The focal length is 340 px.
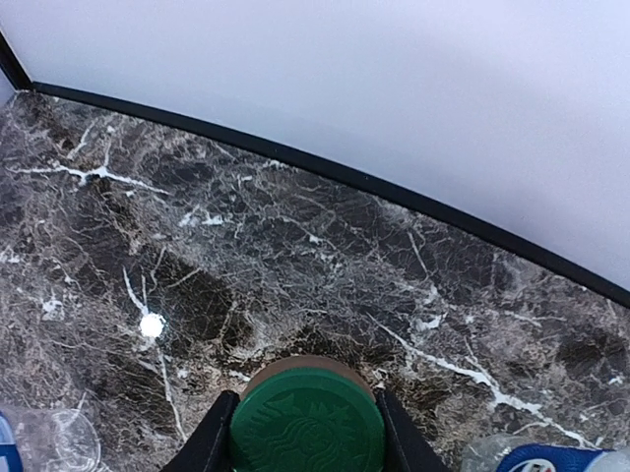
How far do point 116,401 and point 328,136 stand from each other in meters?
0.32

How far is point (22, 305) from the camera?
26.4cm

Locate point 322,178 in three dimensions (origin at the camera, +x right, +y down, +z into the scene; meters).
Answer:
(0.016, -0.058, 0.332)

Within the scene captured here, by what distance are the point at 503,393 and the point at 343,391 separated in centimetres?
25.9

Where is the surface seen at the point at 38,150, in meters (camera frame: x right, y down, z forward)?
(-0.366, -0.118, 0.351)

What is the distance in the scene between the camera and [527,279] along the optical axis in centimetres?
29.1

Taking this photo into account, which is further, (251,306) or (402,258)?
(402,258)

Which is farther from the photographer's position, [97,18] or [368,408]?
[97,18]

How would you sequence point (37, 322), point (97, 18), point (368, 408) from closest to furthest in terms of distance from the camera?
point (368, 408) → point (37, 322) → point (97, 18)

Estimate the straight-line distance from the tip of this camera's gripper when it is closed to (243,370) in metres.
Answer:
0.18

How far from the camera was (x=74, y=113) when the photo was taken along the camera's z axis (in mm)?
378

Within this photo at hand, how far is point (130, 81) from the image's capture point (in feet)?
1.18

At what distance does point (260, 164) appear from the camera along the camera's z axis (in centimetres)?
33.9

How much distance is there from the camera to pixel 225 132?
1.214ft

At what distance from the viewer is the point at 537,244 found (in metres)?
0.32

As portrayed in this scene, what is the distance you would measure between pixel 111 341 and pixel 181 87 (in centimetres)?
28.1

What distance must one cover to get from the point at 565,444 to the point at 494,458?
9.1 cm

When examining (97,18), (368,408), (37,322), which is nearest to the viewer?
(368,408)

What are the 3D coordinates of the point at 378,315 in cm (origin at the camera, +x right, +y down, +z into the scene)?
(6.2, 6.6, 27.6)

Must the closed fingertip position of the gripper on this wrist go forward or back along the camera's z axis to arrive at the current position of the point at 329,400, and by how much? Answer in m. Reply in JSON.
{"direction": "back", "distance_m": 0.017}

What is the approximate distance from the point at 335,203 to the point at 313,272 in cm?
7.4

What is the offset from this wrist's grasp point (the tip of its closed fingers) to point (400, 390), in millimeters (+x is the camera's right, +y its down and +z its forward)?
(77, 74, 156)

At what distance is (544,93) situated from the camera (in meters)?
0.19

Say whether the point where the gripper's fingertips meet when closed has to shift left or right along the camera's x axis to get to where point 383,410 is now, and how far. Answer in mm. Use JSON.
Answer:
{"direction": "right", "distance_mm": 21}

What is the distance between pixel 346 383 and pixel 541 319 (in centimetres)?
30.2

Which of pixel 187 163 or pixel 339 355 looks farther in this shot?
pixel 187 163

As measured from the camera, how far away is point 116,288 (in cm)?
27.9
